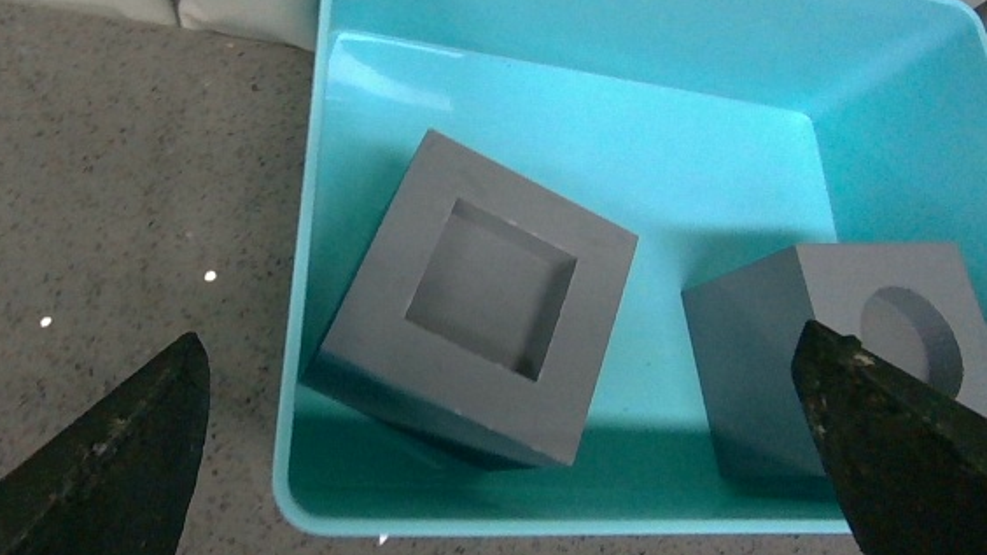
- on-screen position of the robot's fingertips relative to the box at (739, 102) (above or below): below
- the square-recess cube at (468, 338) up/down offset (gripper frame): down 8.4 cm
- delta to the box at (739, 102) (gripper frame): right 17.7 cm, then down 7.6 cm, then forward 31.5 cm
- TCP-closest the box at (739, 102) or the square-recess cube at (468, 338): the square-recess cube
